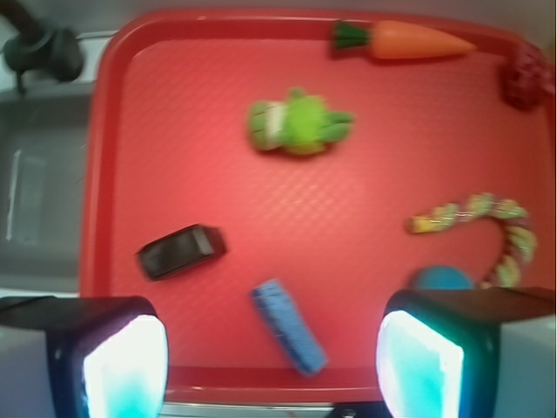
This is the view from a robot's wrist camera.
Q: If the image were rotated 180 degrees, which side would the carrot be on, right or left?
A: left
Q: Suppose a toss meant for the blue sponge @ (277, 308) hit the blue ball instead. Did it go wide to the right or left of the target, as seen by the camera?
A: right
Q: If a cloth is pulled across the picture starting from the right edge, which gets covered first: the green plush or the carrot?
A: the carrot
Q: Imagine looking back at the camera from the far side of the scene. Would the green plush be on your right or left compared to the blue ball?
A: right
